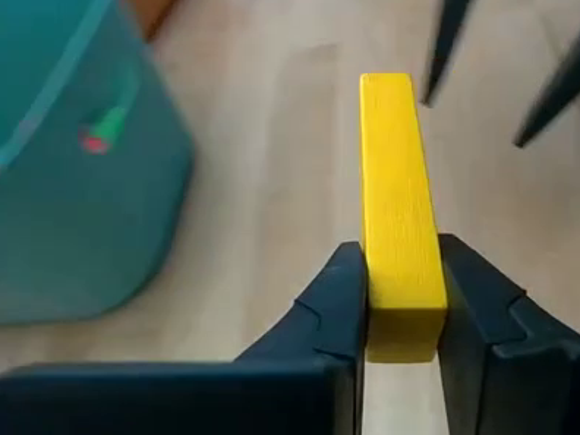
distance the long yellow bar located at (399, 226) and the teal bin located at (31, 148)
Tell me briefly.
Roughly 16.4 cm in a straight line.
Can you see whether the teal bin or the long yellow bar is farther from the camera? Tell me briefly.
The more distant is the teal bin.
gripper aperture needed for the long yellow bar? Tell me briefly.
Looks like 1.5 cm.
